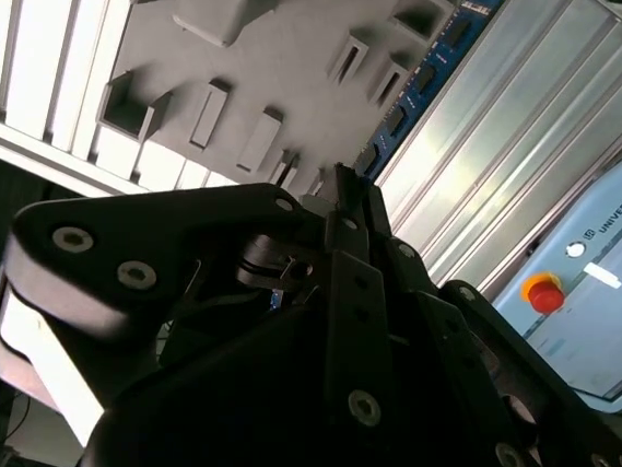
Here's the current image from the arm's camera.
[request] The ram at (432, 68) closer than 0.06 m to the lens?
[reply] Nope
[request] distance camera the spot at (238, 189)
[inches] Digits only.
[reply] 4.3
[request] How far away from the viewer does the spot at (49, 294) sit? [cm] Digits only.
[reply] 6.9
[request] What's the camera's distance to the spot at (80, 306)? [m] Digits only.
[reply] 0.068
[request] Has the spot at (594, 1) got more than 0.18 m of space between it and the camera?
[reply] Yep
